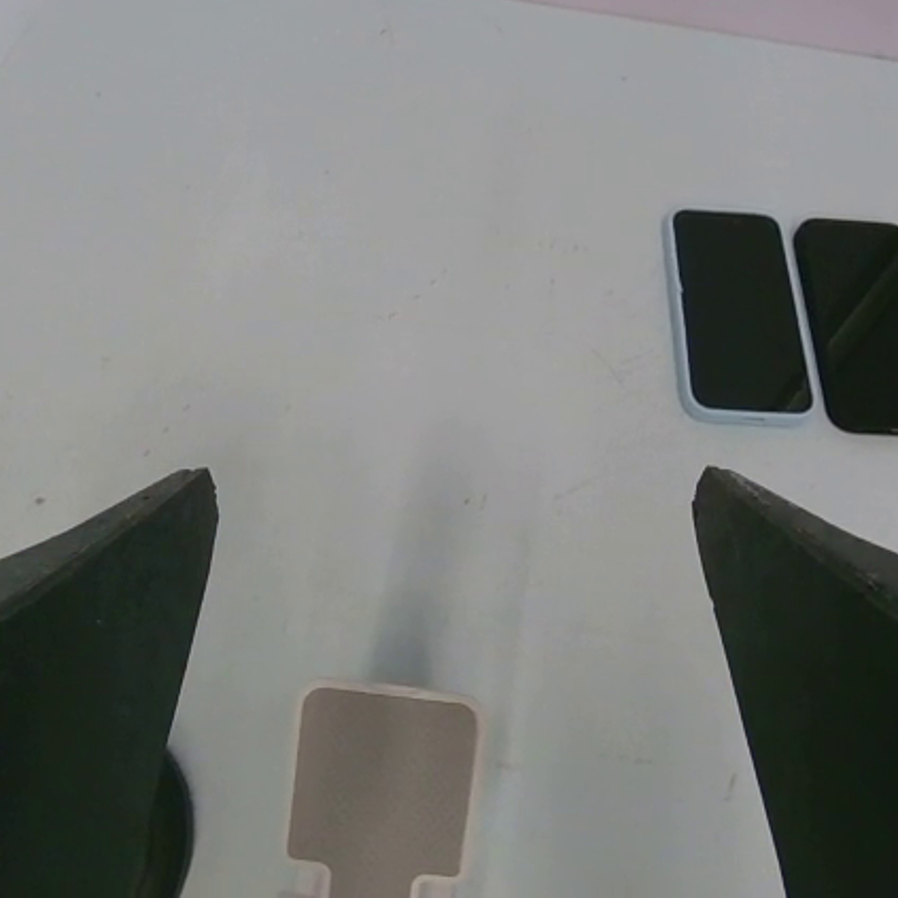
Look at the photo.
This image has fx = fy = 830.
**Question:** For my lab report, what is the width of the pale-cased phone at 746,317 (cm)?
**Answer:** 8.1

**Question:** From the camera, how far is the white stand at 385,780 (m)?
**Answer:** 0.275

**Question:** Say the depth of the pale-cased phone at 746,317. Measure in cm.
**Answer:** 49.0

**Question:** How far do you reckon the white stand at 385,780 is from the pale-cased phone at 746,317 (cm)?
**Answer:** 33.8

